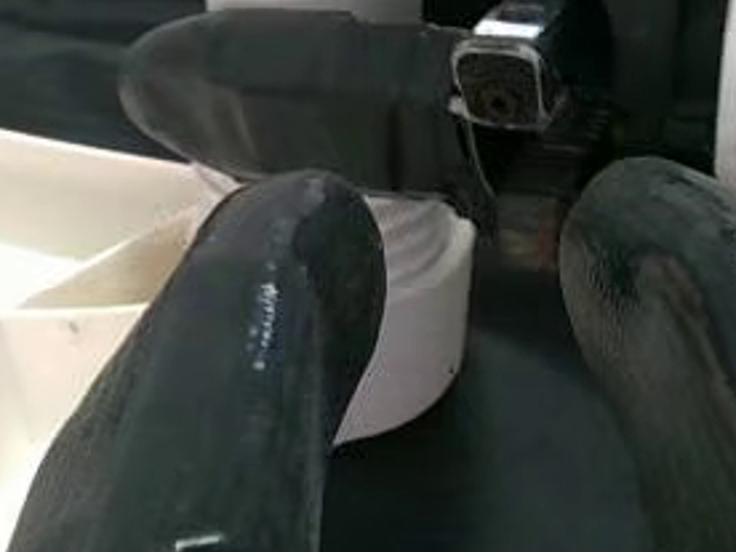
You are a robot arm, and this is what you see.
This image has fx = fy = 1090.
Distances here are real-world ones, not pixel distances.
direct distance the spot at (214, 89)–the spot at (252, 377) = 9.4 centimetres
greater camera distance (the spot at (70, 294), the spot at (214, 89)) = The spot at (70, 294)
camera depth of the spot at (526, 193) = 13.7 centimetres
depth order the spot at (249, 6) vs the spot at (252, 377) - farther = The spot at (249, 6)
